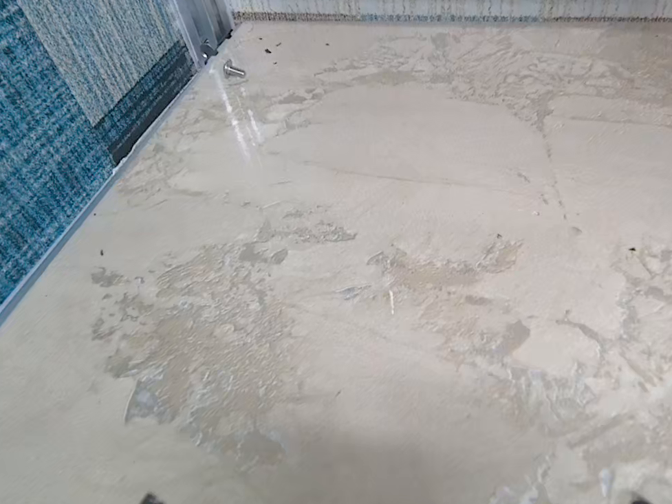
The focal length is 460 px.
point (575, 225) z-depth: 217 mm
shallower of point (393, 472) and point (172, 318): point (393, 472)
more distant: point (408, 432) or point (256, 271): point (256, 271)
point (598, 163) depth from viewpoint: 241 mm
depth to point (119, 375): 212 mm
